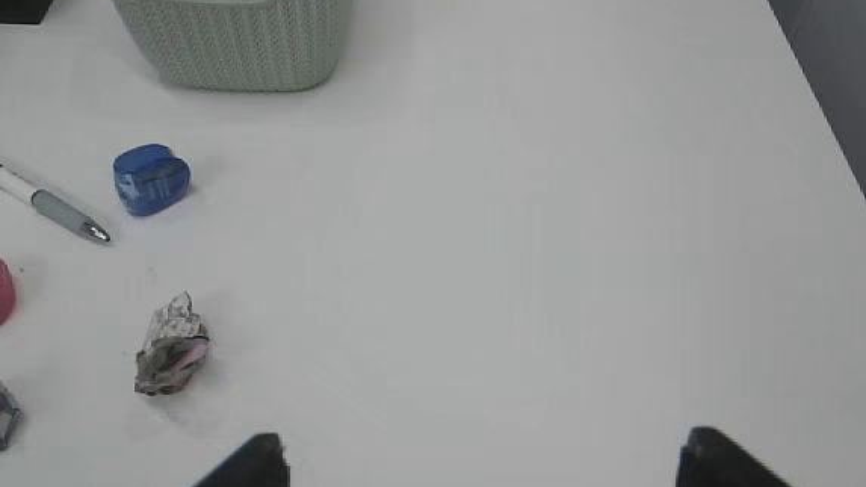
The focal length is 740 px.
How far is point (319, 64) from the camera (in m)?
0.506
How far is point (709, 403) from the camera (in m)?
0.390
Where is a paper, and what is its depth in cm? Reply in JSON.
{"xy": [173, 354], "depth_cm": 35.5}
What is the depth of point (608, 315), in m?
0.421
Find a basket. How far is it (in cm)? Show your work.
Pixel: (219, 26)
Endpoints: (127, 26), (346, 26)
Apparent size = 346 - 127 = 219 px
True size ≈ 13.5 cm
Distance = focal length × true size / apparent size = 740 × 13.5 / 219 = 45.6 cm
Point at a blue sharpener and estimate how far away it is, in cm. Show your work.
Pixel: (153, 177)
Endpoints: (118, 193), (183, 161)
Apparent size = √((183 - 118)² + (193 - 161)²) = 72 px
True size ≈ 4.0 cm
Distance = focal length × true size / apparent size = 740 × 4.0 / 72 = 41.1 cm
